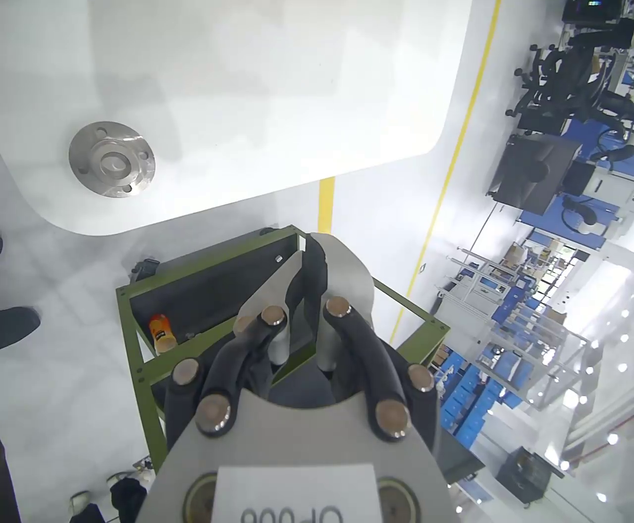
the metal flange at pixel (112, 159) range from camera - 182 millimetres.
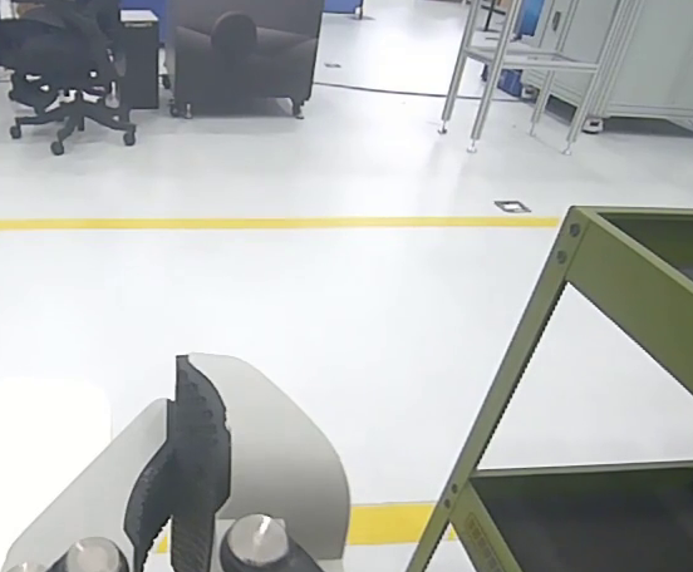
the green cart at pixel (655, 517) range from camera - 784 millimetres.
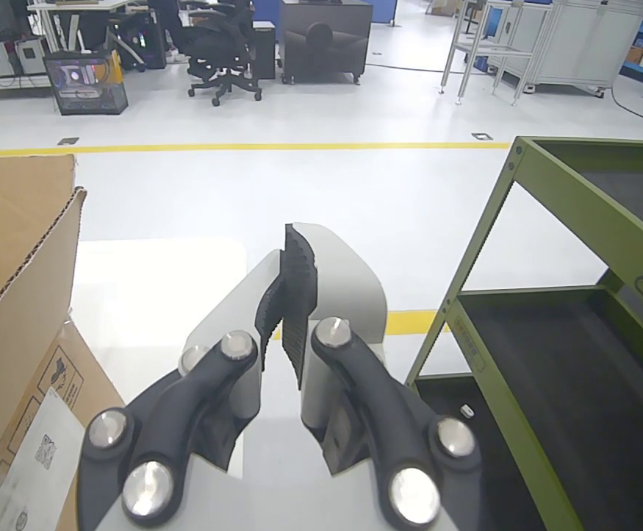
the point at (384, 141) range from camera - 2392 millimetres.
